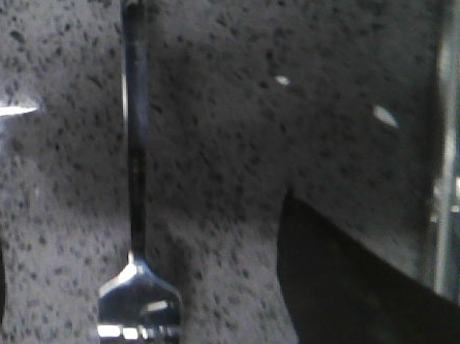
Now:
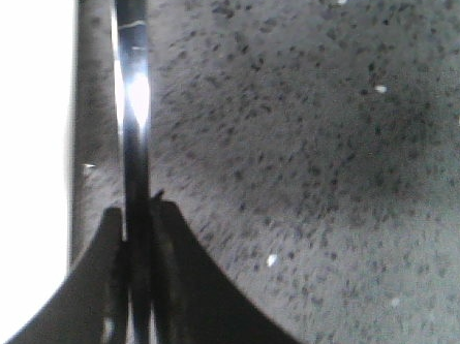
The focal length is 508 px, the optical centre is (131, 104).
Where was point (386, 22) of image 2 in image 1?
[281, 3]
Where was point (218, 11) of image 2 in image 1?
[94, 0]
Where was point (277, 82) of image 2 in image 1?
[167, 78]
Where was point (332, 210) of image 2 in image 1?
[239, 217]
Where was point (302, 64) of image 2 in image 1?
[191, 55]
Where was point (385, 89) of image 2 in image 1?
[286, 80]
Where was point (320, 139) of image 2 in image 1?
[220, 139]
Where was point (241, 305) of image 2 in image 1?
on the gripper
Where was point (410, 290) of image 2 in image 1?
hidden
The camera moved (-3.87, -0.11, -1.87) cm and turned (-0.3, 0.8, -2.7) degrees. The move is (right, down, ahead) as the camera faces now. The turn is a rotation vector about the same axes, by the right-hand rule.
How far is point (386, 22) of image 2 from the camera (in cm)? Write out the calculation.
Same point in image 1: (281, 3)
Lens distortion: small
Corrected for the turn = (281, 3) rotated by (0.3, -0.8, 2.7) degrees = (278, 8)
Shift in x = 278 - 386 = -108 px
Pixels from centre = 278 - 131 = 147 px
Depth = (focal length × move right - pixels from centre × move ahead) / shift = (508 × (-3.87) - 147 × (-1.87)) / (-108) = (-1965.96 - (-274.89)) / (-108) = -1691.07 / (-108) = 15.7 cm
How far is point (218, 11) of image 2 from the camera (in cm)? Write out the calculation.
Same point in image 1: (94, 0)
Lens distortion: small
Corrected for the turn = (94, 0) rotated by (0.3, -0.8, 2.7) degrees = (92, -5)
Shift in x = 92 - 218 = -126 px
Pixels from centre = 92 - 131 = -39 px
Depth = (focal length × move right - pixels from centre × move ahead) / shift = (508 × (-3.87) - (-39) × (-1.87)) / (-126) = (-1965.96 - 72.93) / (-126) = -2038.89 / (-126) = 16.2 cm
